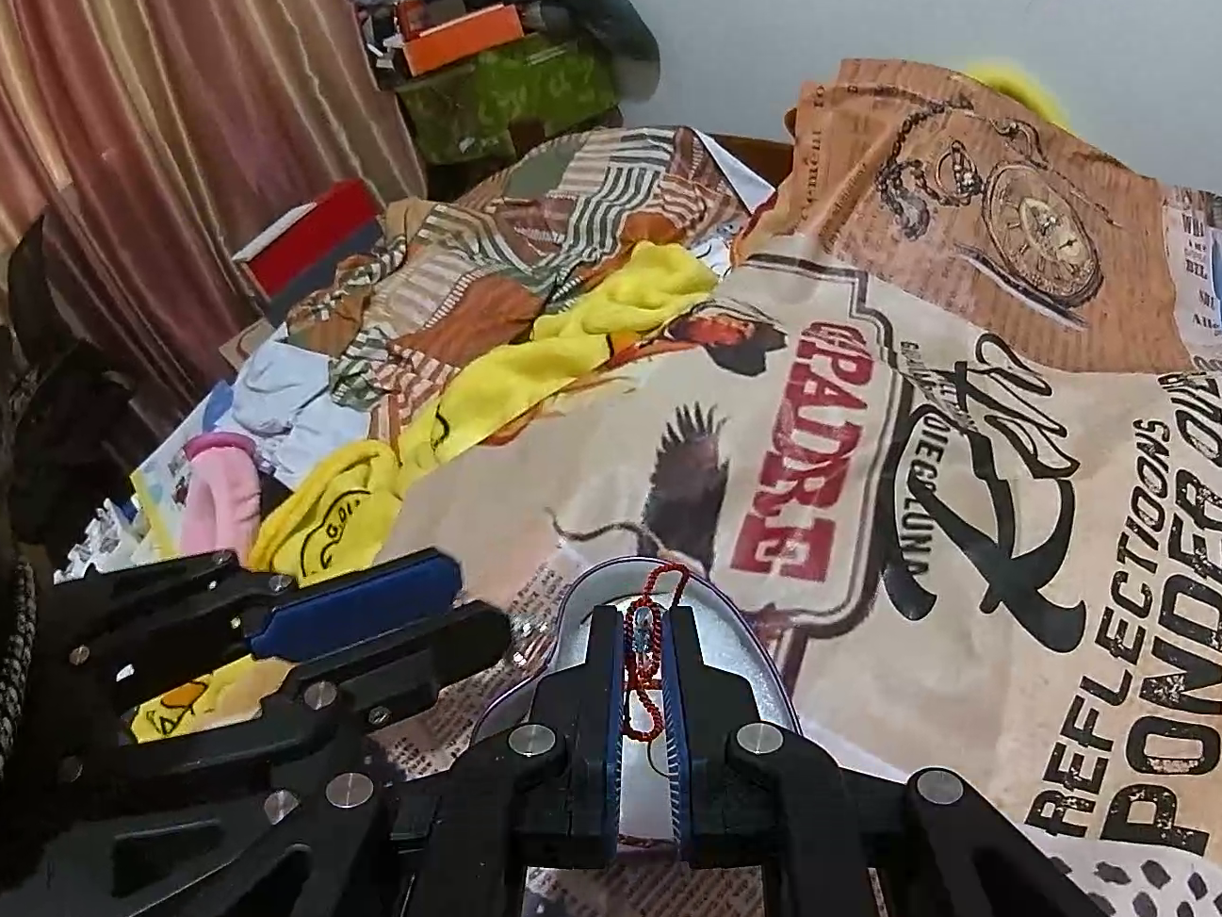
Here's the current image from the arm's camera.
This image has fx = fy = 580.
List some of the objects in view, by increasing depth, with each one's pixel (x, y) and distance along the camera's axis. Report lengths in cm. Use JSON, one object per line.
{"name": "yellow blanket", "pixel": [657, 284], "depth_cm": 45.3}
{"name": "white cloth", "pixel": [282, 401], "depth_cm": 62.0}
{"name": "patchwork cloth", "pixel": [448, 285], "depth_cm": 70.2}
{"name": "red box", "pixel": [338, 213], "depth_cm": 92.0}
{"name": "orange box", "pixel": [471, 34], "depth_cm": 100.9}
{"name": "green storage box", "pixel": [464, 110], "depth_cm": 121.8}

